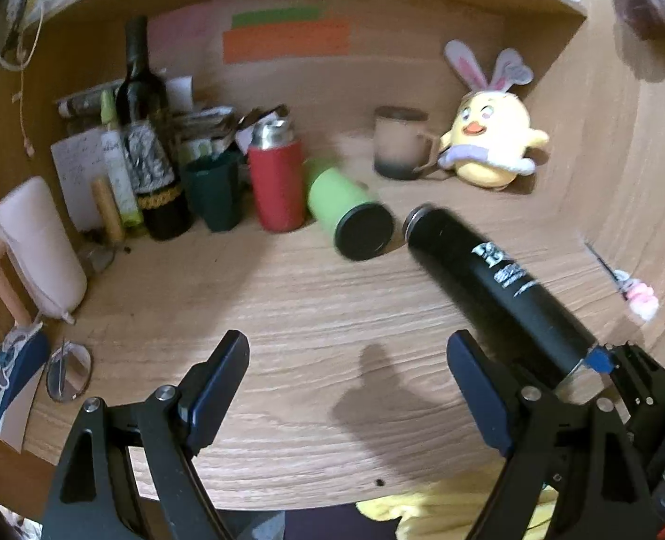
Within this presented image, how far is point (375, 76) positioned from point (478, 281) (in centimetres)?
41.0

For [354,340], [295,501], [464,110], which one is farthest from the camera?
[464,110]

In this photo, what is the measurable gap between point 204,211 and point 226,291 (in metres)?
0.119

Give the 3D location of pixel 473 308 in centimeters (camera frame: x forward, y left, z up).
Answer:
(19.6, -10.5, -3.0)

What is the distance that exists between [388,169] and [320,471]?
435 mm

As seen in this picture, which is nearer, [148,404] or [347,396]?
[148,404]

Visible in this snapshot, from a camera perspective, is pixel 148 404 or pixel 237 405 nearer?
pixel 148 404

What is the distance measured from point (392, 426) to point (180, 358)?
0.169 meters

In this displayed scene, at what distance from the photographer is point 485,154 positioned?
0.361 m

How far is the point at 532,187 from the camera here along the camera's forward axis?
42.2cm

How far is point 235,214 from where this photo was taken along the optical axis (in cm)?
34.6

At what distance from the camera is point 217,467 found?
0.456 ft

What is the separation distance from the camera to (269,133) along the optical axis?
0.270 m

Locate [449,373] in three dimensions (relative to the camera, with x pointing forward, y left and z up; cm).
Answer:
(19.0, -8.5, -7.7)

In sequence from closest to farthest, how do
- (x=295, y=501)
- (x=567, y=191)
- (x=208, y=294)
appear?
(x=295, y=501) → (x=208, y=294) → (x=567, y=191)

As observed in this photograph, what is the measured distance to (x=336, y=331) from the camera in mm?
227

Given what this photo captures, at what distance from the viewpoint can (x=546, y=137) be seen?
1.033 ft

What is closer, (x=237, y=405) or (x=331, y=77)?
(x=237, y=405)

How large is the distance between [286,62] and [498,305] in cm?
46.1

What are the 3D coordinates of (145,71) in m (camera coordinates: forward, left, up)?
(0.221, 0.222, 0.226)

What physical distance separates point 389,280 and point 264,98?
14.59 inches

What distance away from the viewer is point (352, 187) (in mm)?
293

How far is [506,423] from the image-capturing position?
6.0cm
